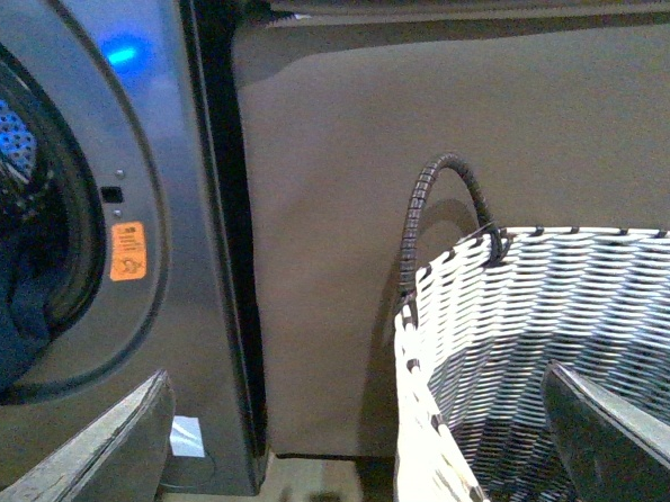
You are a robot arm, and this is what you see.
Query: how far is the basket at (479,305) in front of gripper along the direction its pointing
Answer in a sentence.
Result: Along the gripper's pointing direction, the basket at (479,305) lies ahead of the fingertips by 22 cm.
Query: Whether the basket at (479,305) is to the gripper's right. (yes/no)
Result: Yes
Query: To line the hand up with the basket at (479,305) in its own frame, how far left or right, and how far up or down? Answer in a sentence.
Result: The sideways and vertical offset from the gripper's axis to the basket at (479,305) is 13 cm to the right and 13 cm down.
